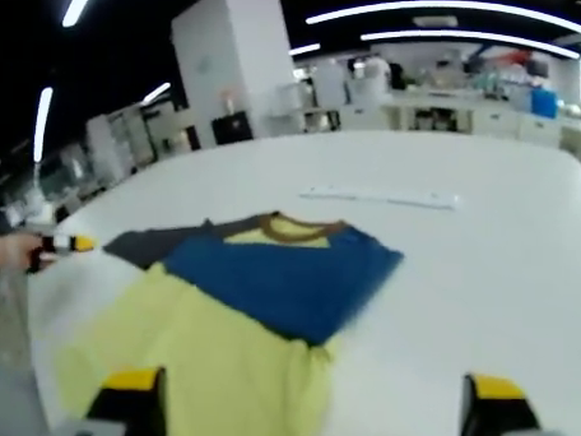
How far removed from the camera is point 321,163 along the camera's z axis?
693mm

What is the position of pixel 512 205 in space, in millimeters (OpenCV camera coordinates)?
(368, -33, 332)

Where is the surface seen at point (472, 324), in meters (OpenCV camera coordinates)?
(0.162, 0.092, 0.184)

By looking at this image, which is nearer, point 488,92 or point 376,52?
point 488,92

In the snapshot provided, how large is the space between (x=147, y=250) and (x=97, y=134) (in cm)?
573.2

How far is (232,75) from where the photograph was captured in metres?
2.568

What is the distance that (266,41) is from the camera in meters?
2.708

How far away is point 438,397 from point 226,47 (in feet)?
10.360

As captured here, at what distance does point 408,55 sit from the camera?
4808 mm

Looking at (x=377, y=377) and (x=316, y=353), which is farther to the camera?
(x=316, y=353)

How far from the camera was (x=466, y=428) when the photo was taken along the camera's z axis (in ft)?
0.178

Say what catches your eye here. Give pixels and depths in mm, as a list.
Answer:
- white table (528, 265): 217 mm
- yellow T-shirt (223, 353): 221 mm
- thin white strip (382, 198): 439 mm
- white pillar (227, 61): 2510 mm

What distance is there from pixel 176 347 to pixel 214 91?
10.146ft

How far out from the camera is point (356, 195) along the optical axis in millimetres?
466

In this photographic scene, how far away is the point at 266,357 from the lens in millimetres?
208

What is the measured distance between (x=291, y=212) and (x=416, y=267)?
0.248 m

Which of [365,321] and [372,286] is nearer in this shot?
[365,321]

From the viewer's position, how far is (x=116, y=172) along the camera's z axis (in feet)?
15.607
